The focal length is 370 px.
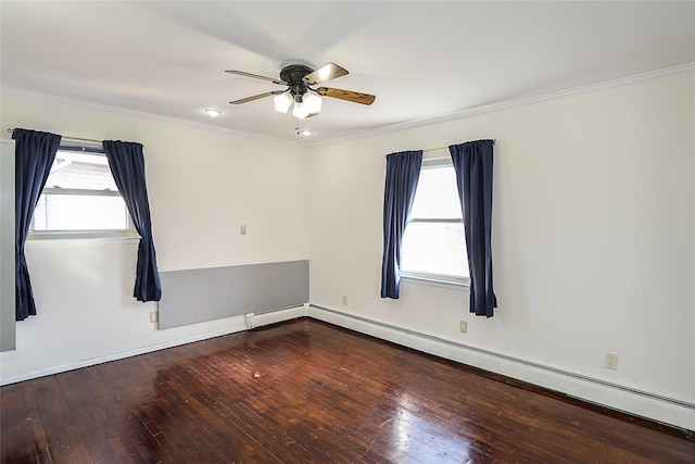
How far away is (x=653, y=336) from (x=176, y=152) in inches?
184

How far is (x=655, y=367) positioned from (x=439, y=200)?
2237mm

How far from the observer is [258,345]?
421cm

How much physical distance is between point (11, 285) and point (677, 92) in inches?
189

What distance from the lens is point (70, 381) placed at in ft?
10.6

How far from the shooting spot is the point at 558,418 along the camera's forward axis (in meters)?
2.67

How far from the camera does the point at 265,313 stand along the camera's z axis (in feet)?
16.1

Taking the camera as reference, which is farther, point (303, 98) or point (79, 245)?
point (79, 245)

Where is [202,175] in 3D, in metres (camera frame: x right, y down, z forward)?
(-1.70, -0.66, 4.32)

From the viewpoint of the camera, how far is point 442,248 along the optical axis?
13.0ft

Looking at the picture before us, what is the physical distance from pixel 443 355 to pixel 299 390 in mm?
1585

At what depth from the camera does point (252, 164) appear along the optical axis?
15.7ft

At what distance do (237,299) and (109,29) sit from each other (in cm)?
325

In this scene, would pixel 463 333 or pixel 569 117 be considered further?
pixel 463 333

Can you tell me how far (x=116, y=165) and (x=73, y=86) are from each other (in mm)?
792

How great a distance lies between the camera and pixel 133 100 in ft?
11.2

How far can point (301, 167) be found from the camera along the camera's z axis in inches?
210

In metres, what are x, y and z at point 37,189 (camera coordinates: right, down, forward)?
(-2.65, -0.36, 3.15)

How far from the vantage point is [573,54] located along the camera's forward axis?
2.38m

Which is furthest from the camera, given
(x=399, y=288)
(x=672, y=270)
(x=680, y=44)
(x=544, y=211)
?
(x=399, y=288)

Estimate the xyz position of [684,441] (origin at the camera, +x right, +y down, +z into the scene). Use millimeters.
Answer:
(2200, 1368, 2402)

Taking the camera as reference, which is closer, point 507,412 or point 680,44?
point 680,44

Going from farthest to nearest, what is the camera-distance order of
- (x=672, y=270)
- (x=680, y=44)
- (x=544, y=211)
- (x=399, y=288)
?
(x=399, y=288) > (x=544, y=211) > (x=672, y=270) > (x=680, y=44)
